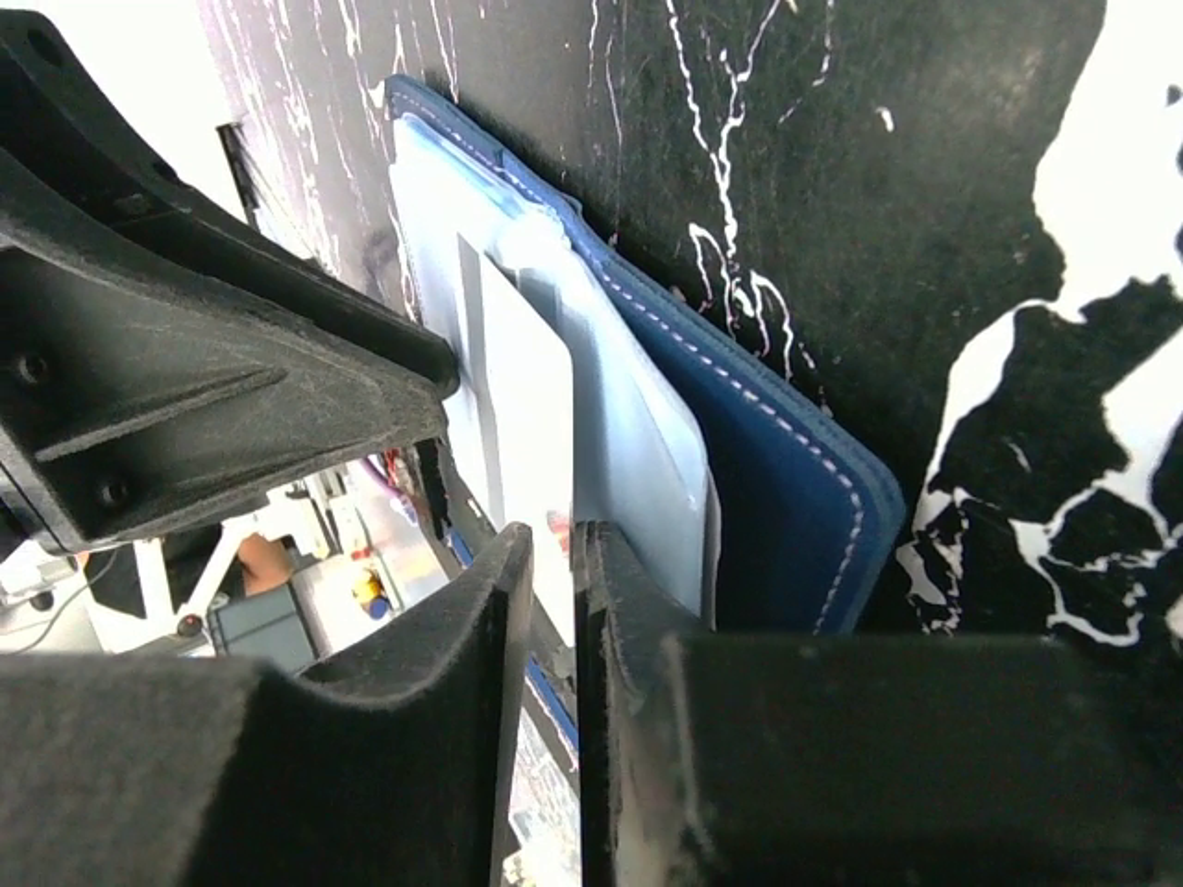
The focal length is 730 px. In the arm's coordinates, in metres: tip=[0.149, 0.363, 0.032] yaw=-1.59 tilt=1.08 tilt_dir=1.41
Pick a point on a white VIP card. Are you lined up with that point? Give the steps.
White VIP card: at (514, 438)
Going straight down, the gripper lands at: (566, 527)
Error right in the picture ≈ -0.023 m
Error up in the picture ≈ 0.007 m
Picture right, in the arm's axes = (cos(yaw), sin(yaw)) = (cos(-1.59), sin(-1.59)) = (-0.019, -1.000)
Picture up, in the arm's axes = (-sin(yaw), cos(yaw)) = (1.000, -0.019)
Move = error right × picture right + error up × picture up = -0.023 × (-0.019, -1.000) + 0.007 × (1.000, -0.019) = (0.007, 0.023) m
Goal = tip + move = (0.149, 0.363) + (0.007, 0.023) = (0.156, 0.386) m
Distance to move = √(0.007² + 0.023²) = 0.024 m
Lined up (within 0.02 m)? 0.024 ≥ 0.02, so no
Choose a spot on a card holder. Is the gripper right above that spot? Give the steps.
Card holder: at (810, 503)
Going straight down, the gripper lands at: (566, 527)
Error right in the picture ≈ 0.049 m
Error up in the picture ≈ 0.050 m
Picture right, in the arm's axes = (cos(yaw), sin(yaw)) = (cos(-1.59), sin(-1.59)) = (-0.019, -1.000)
Picture up, in the arm's axes = (-sin(yaw), cos(yaw)) = (1.000, -0.019)
Move = error right × picture right + error up × picture up = 0.049 × (-0.019, -1.000) + 0.050 × (1.000, -0.019) = (0.049, -0.050) m
Goal = tip + move = (0.149, 0.363) + (0.049, -0.050) = (0.198, 0.313) m
Distance to move = √(0.049² + (-0.050)²) = 0.070 m
Lined up (within 0.02 m)? 0.070 ≥ 0.02, so no
